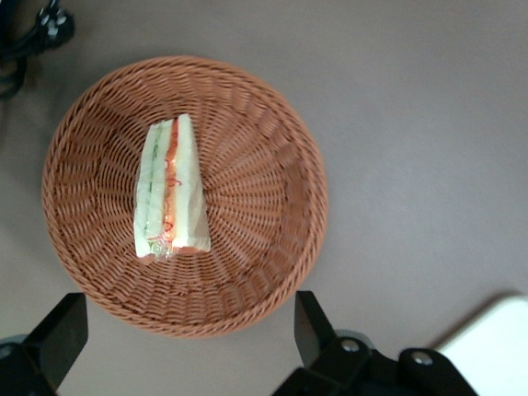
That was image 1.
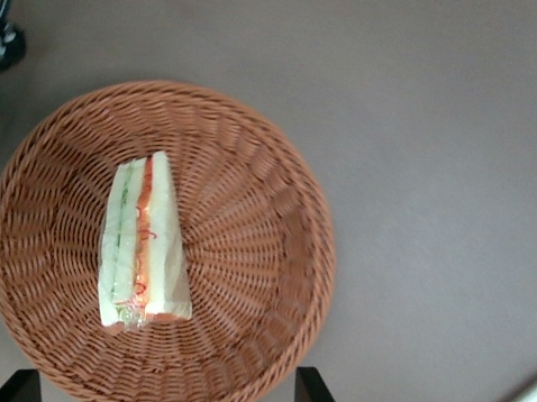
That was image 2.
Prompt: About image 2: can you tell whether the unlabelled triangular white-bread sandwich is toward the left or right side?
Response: left

